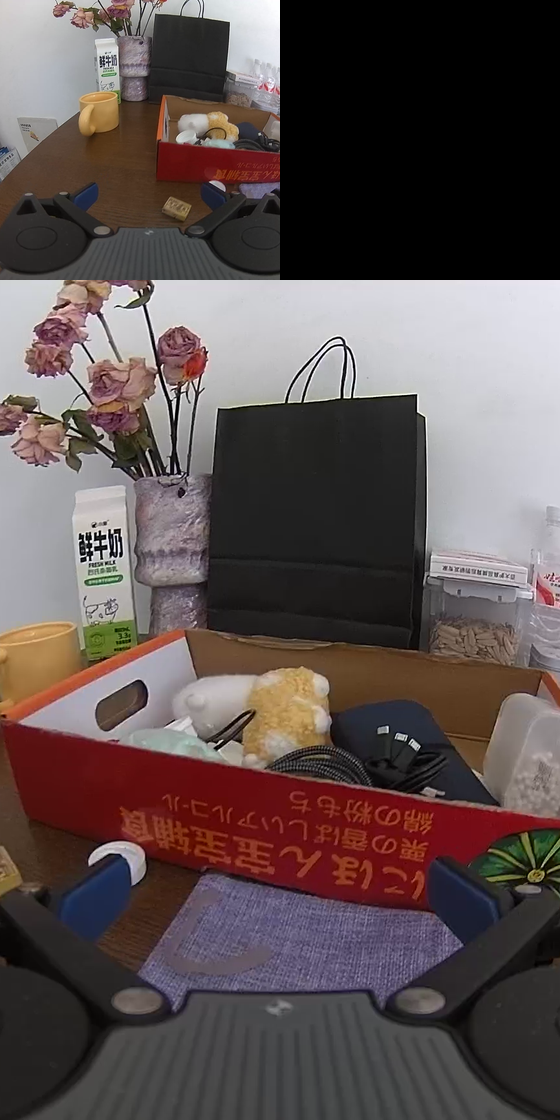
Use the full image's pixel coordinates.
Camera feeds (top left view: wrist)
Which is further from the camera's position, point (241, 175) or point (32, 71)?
point (32, 71)

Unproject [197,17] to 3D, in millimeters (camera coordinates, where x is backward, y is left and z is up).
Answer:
(-449, -210, 470)

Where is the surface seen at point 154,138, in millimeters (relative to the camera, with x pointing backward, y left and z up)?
(-350, -31, 3)

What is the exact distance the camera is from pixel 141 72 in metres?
0.517

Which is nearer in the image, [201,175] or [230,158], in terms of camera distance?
[230,158]

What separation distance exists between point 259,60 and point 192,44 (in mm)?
299

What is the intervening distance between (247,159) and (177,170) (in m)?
0.104

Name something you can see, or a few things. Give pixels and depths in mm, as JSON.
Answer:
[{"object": "white bottle cap", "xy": [186, 136], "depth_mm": 309}, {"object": "milk carton", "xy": [107, 69], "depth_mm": 482}, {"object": "yellow mug", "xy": [98, 112], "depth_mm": 345}, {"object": "black paper bag", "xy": [190, 58], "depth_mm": 460}, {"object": "small tan eraser-like block", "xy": [176, 208], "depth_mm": 181}, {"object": "open box", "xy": [226, 166], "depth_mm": 202}]

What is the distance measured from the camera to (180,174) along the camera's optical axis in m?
0.225

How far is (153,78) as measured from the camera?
1.717 feet

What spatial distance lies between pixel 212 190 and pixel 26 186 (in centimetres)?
27.5

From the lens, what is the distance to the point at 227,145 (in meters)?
0.220

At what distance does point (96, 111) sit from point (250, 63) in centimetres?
61.0

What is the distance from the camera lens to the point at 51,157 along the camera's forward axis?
11.42 inches

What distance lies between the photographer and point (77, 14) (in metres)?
0.340

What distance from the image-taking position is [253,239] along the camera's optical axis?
42 mm

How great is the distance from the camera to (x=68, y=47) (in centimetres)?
62.5

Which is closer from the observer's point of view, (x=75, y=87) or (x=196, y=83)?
(x=196, y=83)
